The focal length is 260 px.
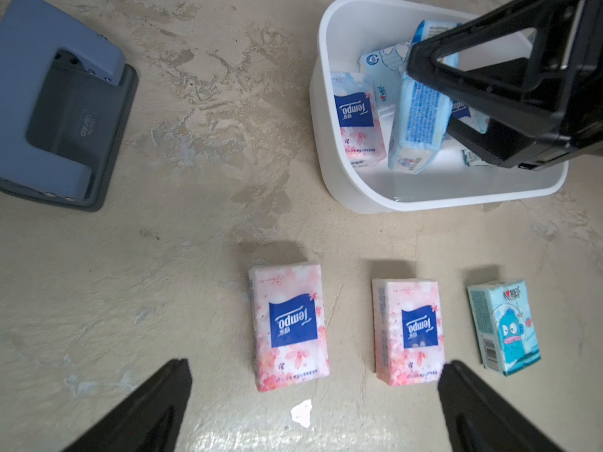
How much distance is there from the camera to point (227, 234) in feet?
0.682

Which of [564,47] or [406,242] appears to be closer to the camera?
[564,47]

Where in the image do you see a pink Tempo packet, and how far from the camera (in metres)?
(356,116), 0.220 metres

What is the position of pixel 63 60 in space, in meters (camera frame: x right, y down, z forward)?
(-0.148, -0.097, 0.174)

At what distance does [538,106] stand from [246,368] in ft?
0.746

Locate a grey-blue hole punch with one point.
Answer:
(41, 103)

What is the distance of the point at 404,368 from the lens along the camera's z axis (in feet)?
0.644

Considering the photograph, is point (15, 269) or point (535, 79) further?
point (15, 269)

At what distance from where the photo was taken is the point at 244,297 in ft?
0.667

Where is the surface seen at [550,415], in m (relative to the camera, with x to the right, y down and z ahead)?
(0.256, 0.182, 0.259)

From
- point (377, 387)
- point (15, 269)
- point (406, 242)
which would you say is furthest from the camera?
point (406, 242)

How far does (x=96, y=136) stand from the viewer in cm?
18.6

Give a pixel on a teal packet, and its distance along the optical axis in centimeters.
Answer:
(503, 327), 22.7 centimeters

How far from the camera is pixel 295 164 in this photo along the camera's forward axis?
23.2 centimetres

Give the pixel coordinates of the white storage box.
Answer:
(443,196)

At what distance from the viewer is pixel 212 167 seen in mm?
213

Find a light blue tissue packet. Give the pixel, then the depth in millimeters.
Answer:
(416, 116), 166 millimeters

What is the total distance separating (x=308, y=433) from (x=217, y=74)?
27.6 centimetres

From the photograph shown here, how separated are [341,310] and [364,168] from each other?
0.122m

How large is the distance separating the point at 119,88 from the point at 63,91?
32 millimetres

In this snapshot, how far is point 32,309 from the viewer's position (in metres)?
0.171

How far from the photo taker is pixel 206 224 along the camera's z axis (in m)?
0.205
